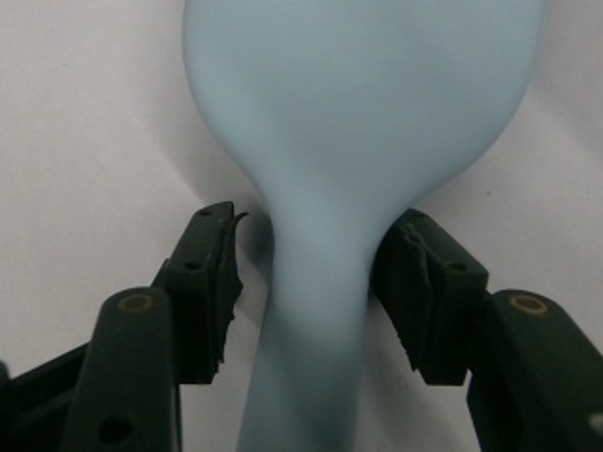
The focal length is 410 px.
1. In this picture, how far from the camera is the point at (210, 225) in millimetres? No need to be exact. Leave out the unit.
86
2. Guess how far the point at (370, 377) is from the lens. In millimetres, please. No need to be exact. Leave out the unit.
108
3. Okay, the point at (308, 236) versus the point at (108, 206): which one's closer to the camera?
point at (308, 236)
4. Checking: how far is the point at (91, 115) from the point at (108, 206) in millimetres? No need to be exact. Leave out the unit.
27
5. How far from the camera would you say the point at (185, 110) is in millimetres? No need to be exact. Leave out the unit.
113
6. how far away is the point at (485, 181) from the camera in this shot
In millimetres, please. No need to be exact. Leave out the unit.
111
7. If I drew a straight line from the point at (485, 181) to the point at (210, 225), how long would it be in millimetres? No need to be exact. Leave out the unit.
73
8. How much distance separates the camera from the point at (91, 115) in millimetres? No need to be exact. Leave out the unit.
113
